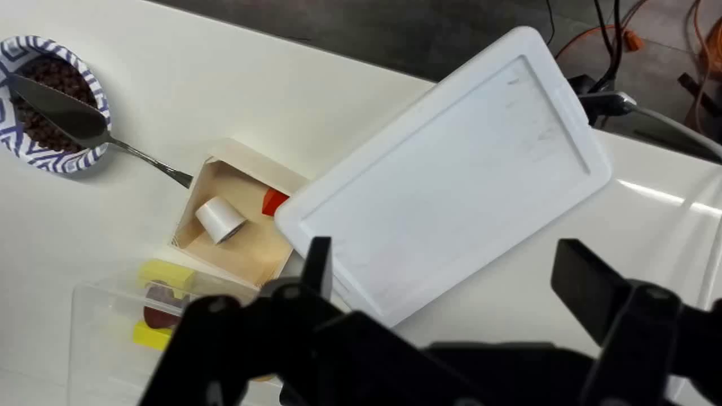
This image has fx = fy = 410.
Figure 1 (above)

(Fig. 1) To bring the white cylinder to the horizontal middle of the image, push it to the right.
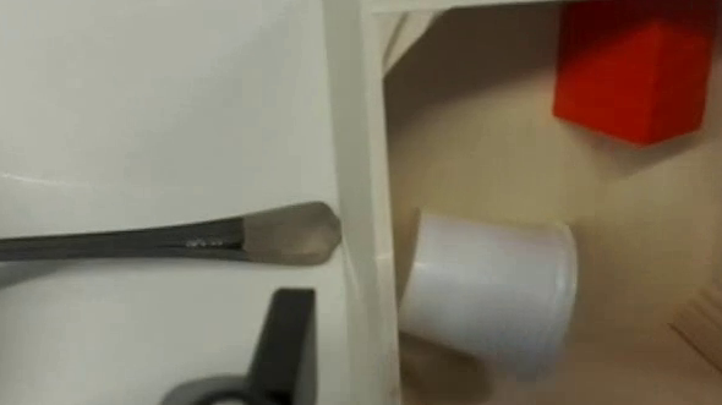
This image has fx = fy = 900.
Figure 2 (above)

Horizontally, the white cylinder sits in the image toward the right.
